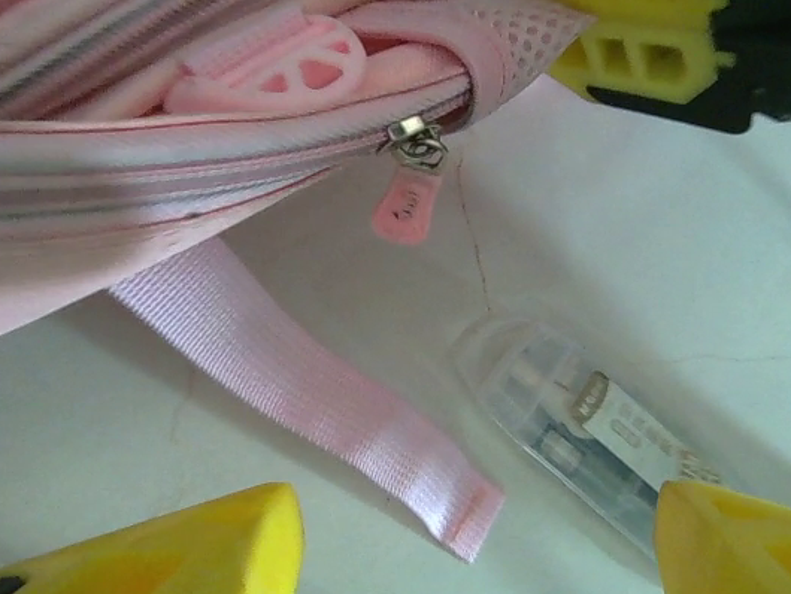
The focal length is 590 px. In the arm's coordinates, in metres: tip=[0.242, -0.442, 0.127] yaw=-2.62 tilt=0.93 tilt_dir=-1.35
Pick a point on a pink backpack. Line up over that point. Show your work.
Pink backpack: at (184, 79)
Where the gripper would land: (357, 527)
Offset right in the picture ≈ -0.055 m
Offset up in the picture ≈ 0.071 m
Picture right, in the arm's axes = (cos(yaw), sin(yaw)) = (cos(-2.62), sin(-2.62)) = (-0.867, -0.498)
Picture up, in the arm's axes = (-sin(yaw), cos(yaw)) = (0.498, -0.867)
Move = offset right × picture right + offset up × picture up = -0.055 × (-0.867, -0.498) + 0.071 × (0.498, -0.867) = (0.083, -0.034) m
New position = tip + move = (0.242, -0.442) + (0.083, -0.034) = (0.325, -0.476) m
Length of the move = √(0.083² + (-0.034)²) = 0.090 m
Already lined up (within 0.02 m)? 0.090 ≥ 0.02, so no
